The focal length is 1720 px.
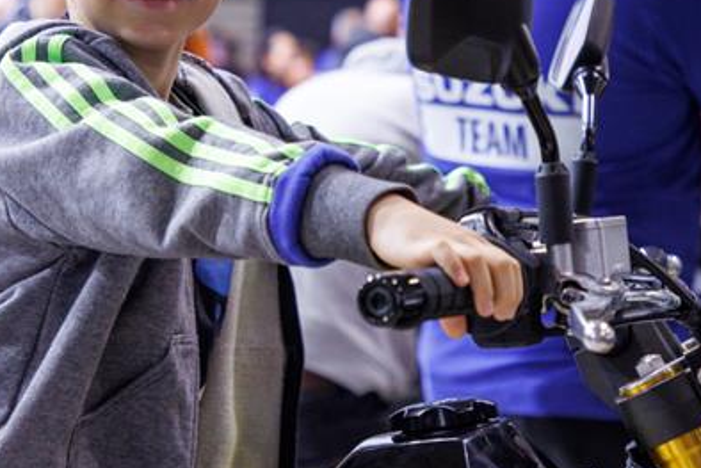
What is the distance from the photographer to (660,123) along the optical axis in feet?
7.99

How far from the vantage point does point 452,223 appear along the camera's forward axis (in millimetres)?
1281

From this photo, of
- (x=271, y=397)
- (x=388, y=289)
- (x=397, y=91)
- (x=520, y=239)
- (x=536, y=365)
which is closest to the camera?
(x=388, y=289)

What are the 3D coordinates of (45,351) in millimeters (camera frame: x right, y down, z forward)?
(-272, 105, 1537)

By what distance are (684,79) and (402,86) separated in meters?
0.80

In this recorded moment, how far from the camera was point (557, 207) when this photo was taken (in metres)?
1.31

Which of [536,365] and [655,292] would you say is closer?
[655,292]

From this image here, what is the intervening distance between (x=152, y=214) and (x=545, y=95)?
1.16 meters

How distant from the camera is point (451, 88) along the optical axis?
2.57m

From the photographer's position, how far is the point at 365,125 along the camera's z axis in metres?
3.08

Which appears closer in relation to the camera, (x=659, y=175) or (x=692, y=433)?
(x=692, y=433)

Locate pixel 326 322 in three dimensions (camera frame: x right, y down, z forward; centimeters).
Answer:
(-4, 15, 297)

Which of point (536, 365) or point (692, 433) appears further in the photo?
point (536, 365)

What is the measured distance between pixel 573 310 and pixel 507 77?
0.18 meters

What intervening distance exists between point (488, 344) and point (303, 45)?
11.6 meters

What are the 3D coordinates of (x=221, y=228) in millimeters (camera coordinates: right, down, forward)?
(-101, -4, 1343)

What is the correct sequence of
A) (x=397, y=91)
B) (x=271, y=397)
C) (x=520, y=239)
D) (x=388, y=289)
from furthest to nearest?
(x=397, y=91)
(x=271, y=397)
(x=520, y=239)
(x=388, y=289)

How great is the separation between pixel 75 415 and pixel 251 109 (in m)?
0.47

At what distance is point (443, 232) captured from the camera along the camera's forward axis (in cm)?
125

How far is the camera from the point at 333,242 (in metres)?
1.28

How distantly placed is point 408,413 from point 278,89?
1077cm

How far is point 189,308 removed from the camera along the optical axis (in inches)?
63.4

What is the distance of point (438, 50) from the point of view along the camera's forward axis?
1266 mm
